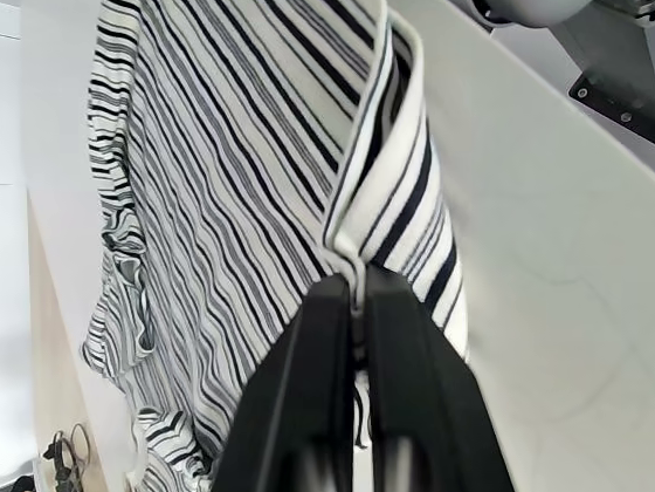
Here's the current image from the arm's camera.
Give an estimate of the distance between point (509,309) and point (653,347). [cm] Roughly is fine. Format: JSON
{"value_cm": 3}
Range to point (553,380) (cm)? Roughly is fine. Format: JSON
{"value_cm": 9}
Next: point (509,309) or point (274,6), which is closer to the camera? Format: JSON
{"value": "point (509,309)"}
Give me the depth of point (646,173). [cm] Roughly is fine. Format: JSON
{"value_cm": 8}
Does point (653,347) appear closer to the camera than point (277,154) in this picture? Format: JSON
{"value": true}
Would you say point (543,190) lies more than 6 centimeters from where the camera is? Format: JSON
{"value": true}
